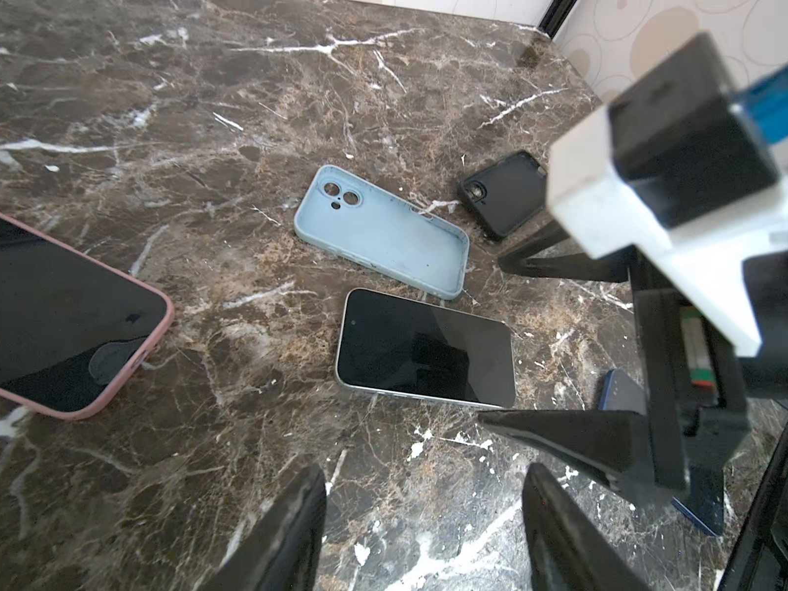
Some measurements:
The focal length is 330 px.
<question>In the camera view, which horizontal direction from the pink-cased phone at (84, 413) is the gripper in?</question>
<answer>right</answer>
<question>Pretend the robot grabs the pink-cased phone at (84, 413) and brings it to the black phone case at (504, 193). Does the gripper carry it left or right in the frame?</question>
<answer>right</answer>
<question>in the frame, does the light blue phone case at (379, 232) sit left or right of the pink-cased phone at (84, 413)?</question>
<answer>right</answer>
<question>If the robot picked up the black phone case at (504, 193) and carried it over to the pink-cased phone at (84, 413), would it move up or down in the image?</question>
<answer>down</answer>
